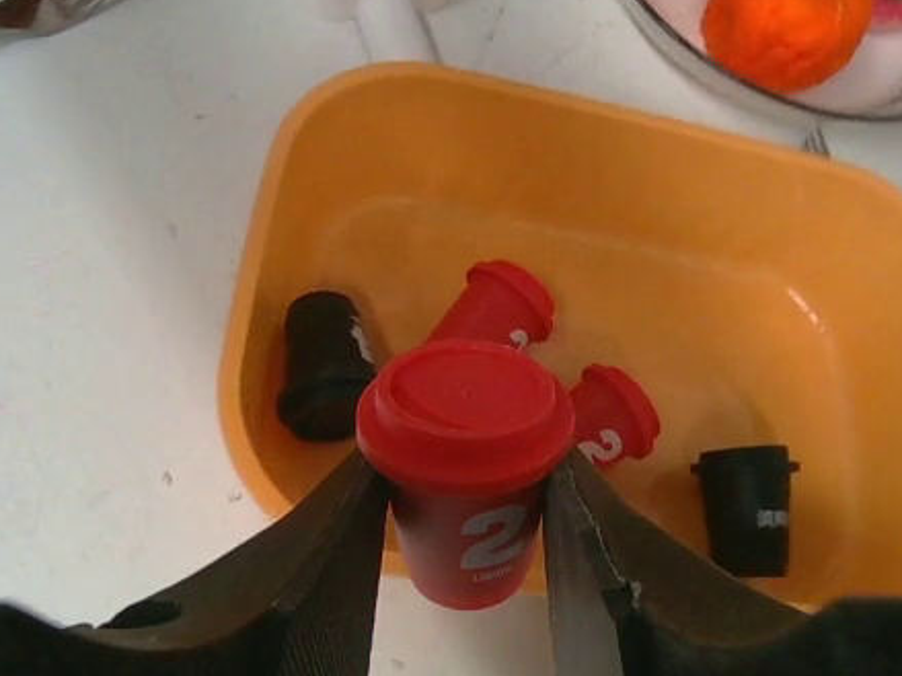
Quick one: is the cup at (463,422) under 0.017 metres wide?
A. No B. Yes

A. No

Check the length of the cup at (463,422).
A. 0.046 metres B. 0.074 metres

A. 0.046 metres

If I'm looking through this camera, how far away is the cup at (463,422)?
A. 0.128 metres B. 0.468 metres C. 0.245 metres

A. 0.128 metres

